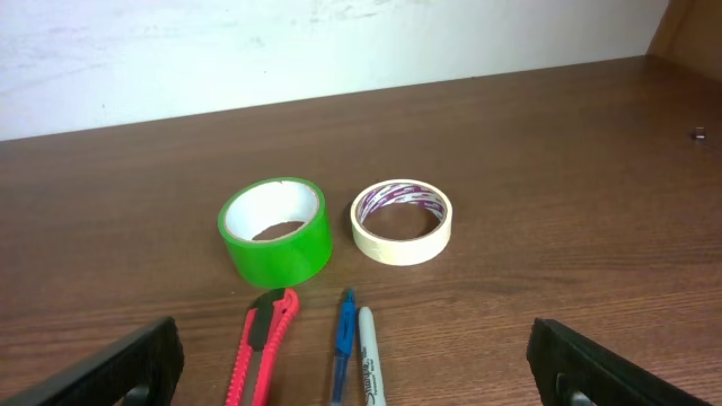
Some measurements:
Would shifting the white tape roll @ <399, 191> to the left, in the camera's view, reduce its clearance from the orange box cutter?
A: no
B: yes
B
Working right-to-left across the frame, which of the orange box cutter and the white tape roll @ <399, 191> gets handled last, the orange box cutter or the white tape roll @ <399, 191>?
A: the orange box cutter
B: the white tape roll
A
Reading the photo row by row from the bottom, which of the orange box cutter or the white tape roll @ <399, 191> would you reach first?
A: the white tape roll
B: the orange box cutter
B
